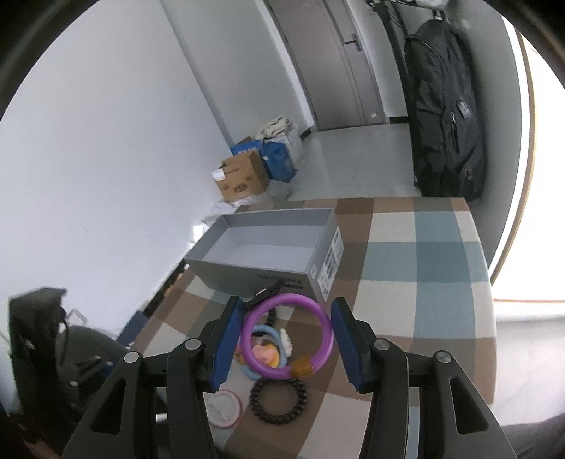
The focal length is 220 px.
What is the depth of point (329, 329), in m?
0.112
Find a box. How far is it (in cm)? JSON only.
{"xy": [240, 177], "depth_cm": 115.1}
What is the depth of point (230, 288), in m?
0.264
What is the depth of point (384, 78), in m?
1.575
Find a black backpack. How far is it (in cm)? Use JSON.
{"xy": [450, 160], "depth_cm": 32.6}
